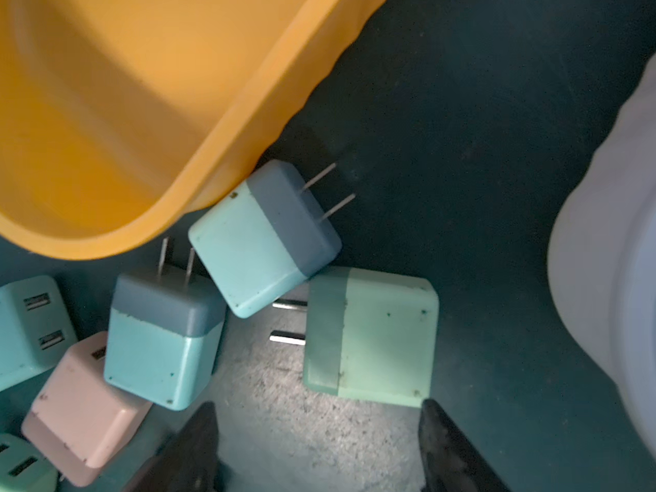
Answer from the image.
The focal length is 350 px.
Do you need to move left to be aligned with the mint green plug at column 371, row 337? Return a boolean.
false

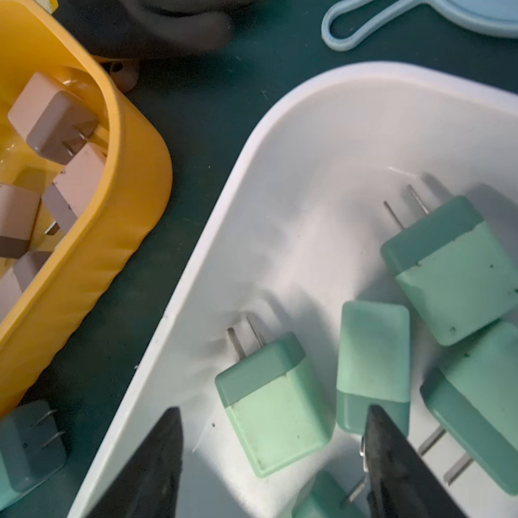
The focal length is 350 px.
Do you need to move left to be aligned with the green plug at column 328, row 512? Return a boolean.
false

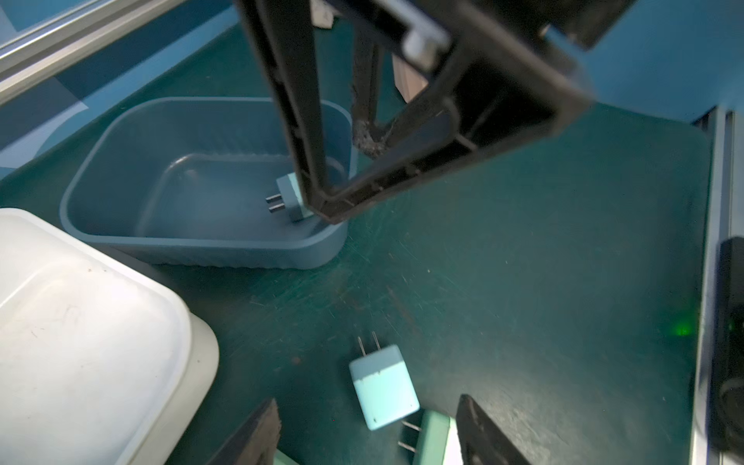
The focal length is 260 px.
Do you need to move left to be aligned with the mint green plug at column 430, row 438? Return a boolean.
false

